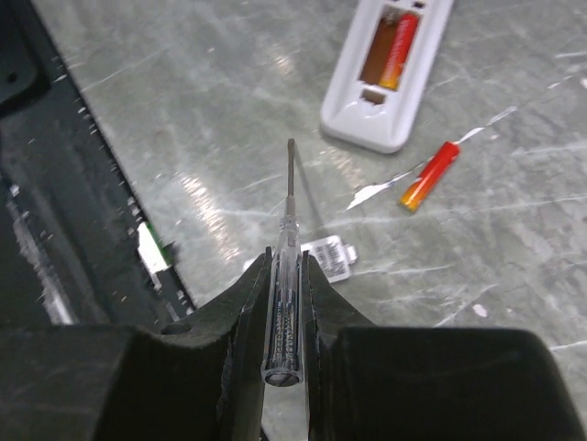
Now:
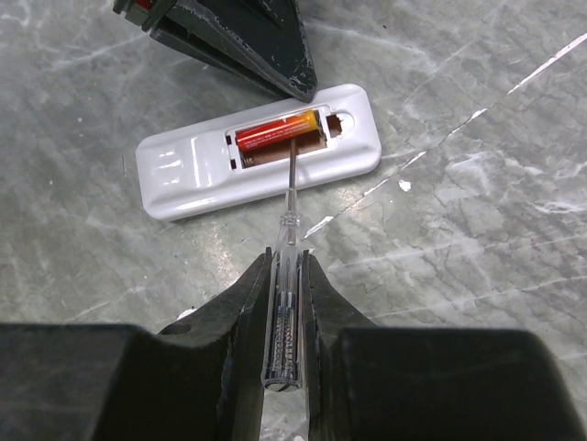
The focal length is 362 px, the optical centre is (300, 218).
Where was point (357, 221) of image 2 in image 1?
[539, 113]
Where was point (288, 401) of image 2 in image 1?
[469, 273]
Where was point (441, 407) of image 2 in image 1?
on the gripper
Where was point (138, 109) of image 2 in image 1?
out of view
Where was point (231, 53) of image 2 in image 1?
moved
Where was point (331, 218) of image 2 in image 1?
[515, 108]
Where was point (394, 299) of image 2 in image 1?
[572, 186]
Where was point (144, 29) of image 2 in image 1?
out of view
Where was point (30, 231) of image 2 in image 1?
[189, 99]
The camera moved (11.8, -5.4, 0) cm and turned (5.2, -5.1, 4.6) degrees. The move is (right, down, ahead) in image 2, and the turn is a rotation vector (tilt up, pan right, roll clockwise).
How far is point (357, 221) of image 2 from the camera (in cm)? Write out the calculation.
Same point in image 1: (539, 113)
Lens distortion: small
Without the rotation = (539, 113) rotated by (-5.2, 5.1, -4.6) degrees = (573, 122)
Parallax in x = 573 - 357 = 216 px
Pixels from centre = 573 - 300 = 273 px
Depth = (focal length · move right - pixels from centre · move ahead) / parallax = (362 · 11.8 - 273 · 0) / 216 = (4271.6 - 0) / 216 = 4271.6 / 216 = 19.8 cm
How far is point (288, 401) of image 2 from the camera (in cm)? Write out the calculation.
Same point in image 1: (469, 273)
Lens distortion: small
Without the rotation = (469, 273) rotated by (-5.2, 5.1, -4.6) degrees = (519, 295)
Parallax in x = 519 - 288 = 231 px
Pixels from centre = 519 - 300 = 219 px
Depth = (focal length · move right - pixels from centre · move ahead) / parallax = (362 · 11.8 - 219 · 0) / 231 = (4271.6 - 0) / 231 = 4271.6 / 231 = 18.5 cm
